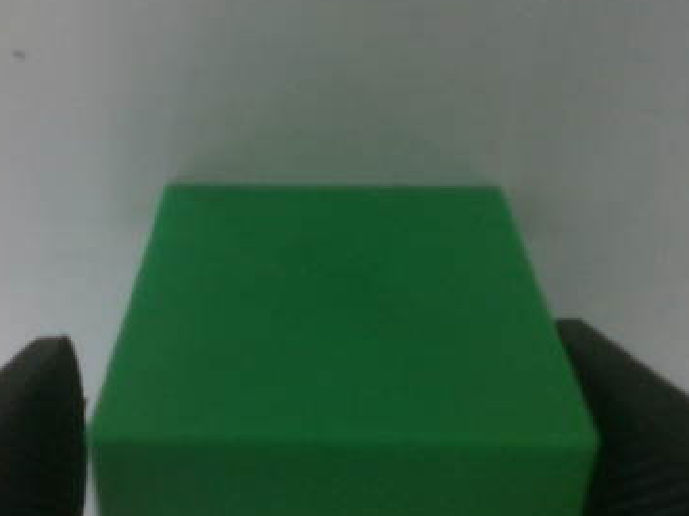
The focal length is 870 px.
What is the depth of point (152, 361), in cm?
9.0
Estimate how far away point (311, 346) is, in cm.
9.5
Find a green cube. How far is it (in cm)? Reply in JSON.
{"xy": [344, 390], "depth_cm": 9.0}
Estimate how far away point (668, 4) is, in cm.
11.6
